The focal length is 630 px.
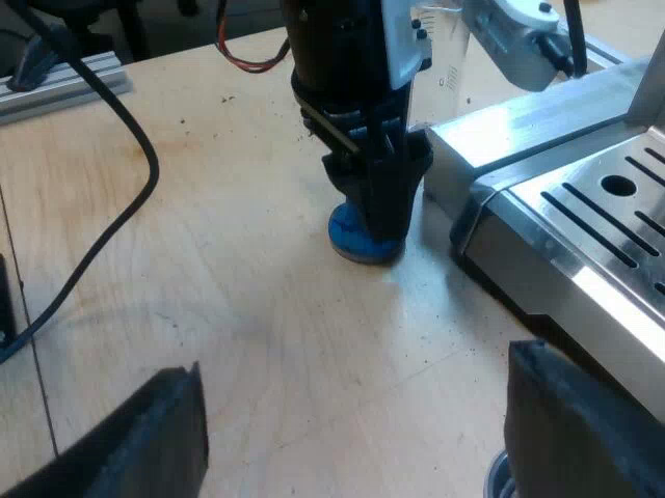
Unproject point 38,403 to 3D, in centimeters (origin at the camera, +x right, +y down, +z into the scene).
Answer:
(-15.6, 7.4, 33.0)

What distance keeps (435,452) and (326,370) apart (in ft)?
0.23

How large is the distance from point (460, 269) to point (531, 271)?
6.2cm

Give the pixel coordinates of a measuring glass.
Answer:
(449, 67)

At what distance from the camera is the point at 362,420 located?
0.32 meters

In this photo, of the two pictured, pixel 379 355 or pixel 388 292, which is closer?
pixel 379 355

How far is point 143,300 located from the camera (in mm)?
378

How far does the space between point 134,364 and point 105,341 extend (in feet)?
0.08

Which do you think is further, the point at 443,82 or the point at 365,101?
the point at 443,82

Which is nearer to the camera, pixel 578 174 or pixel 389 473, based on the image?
pixel 389 473

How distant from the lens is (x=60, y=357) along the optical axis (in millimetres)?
350

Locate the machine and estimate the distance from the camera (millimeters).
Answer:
[582,218], 335 millimeters

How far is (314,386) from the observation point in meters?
0.33

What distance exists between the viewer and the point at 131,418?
0.09m

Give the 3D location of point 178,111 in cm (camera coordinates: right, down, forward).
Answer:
(-13.5, -12.3, 52.6)

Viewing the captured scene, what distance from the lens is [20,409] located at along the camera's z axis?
0.33 meters

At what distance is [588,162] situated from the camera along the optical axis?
370 mm

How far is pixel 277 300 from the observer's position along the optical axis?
375 mm

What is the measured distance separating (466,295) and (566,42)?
146mm
